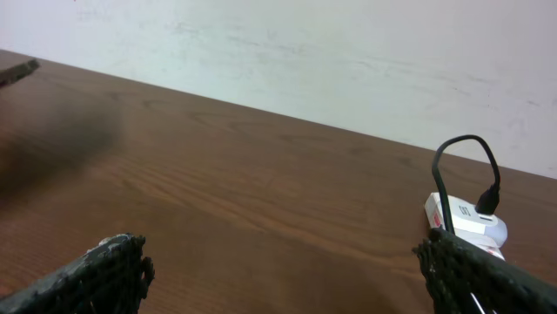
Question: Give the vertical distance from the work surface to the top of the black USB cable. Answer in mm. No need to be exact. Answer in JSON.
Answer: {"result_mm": 82}

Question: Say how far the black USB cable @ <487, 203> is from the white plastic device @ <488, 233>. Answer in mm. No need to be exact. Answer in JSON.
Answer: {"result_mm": 33}

